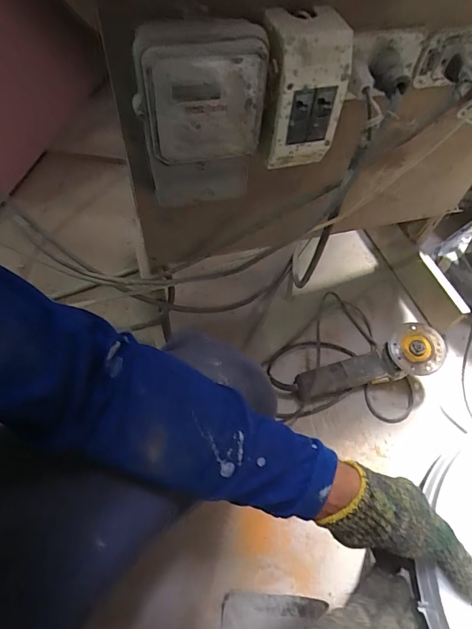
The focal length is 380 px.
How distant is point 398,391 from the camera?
2.514 ft

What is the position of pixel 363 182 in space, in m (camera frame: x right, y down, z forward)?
(0.170, -0.176, 0.508)

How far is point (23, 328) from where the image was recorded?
0.241m

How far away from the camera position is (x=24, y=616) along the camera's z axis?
0.923 ft

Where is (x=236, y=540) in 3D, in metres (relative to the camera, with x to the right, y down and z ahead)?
(0.001, 0.376, 0.631)

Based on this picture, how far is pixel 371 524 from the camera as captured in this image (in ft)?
1.043

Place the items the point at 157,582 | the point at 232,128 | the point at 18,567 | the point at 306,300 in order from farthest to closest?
1. the point at 306,300
2. the point at 157,582
3. the point at 232,128
4. the point at 18,567

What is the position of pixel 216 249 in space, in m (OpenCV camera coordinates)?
(-0.033, -0.107, 0.623)

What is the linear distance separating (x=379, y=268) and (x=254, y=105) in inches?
26.28

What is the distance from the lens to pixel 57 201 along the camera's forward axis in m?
1.236

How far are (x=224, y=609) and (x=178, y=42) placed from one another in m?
0.743

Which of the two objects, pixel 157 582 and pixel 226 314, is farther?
pixel 226 314

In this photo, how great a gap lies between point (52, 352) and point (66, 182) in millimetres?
1165

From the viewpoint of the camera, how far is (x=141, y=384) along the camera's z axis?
0.295 meters

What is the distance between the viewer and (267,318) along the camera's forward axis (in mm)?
882

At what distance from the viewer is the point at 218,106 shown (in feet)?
1.214

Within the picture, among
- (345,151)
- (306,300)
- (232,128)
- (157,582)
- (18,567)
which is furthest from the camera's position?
(306,300)

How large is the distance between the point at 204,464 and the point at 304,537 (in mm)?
442

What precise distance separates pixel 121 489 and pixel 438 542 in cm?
27.3

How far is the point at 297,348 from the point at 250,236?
12.34 inches

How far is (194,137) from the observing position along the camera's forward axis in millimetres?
395

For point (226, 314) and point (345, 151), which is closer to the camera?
point (345, 151)
